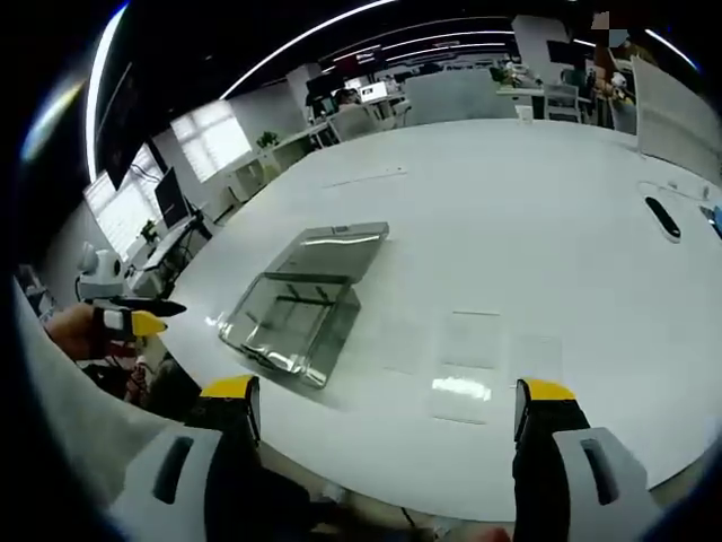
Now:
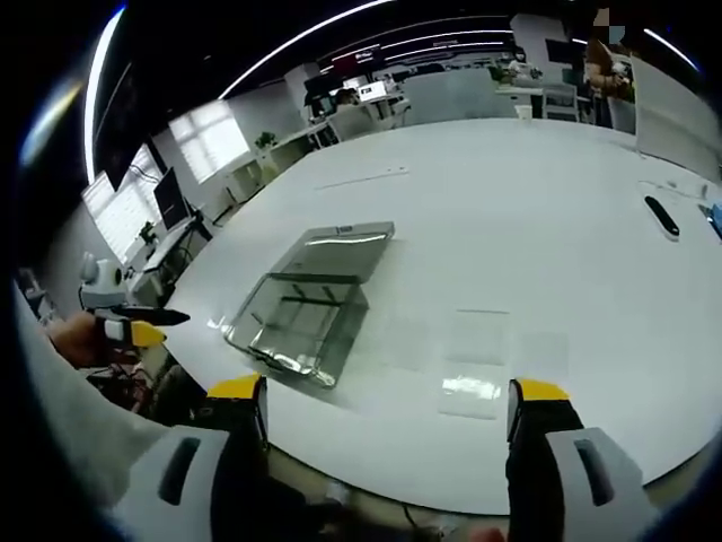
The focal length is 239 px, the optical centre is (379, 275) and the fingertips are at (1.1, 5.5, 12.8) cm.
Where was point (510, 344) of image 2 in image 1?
[503, 346]
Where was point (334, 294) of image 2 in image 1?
[327, 294]
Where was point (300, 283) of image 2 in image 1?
[294, 283]
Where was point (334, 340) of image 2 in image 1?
[324, 340]
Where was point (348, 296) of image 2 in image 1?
[339, 296]
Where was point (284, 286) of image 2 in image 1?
[279, 285]
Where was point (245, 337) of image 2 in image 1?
[239, 335]
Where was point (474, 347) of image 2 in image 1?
[466, 348]
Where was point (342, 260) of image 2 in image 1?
[335, 260]
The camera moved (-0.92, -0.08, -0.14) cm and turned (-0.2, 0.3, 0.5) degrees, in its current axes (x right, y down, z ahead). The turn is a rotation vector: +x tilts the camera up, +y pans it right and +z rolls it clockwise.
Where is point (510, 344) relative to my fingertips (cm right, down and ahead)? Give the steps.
Match in image 1: (503, 346)
Lens distortion: too large to triangulate
Depth ≈ 19.1 cm
Right of the camera ≈ 12.1 cm
Down from the camera ≈ 6.5 cm
Offset = (right, down, depth) − fingertips = (12.1, 6.5, 19.1) − (1.1, 5.5, 12.8) = (11.0, 1.0, 6.3) cm
Between the fingers? no
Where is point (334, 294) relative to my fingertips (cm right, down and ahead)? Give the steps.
Match in image 1: (327, 294)
Lens distortion: small
With the camera's turn undone = (327, 294) rotated by (0.2, -0.3, -0.5) degrees = (326, 294)
Shift in x = 326 − 334 = -8 px, too small to triangulate
Depth ≈ 28.7 cm
Right of the camera ≈ -5.6 cm
Down from the camera ≈ 2.3 cm
Offset = (right, down, depth) − fingertips = (-5.6, 2.3, 28.7) − (1.1, 5.5, 12.8) = (-6.7, -3.2, 15.9) cm
Between the fingers? no
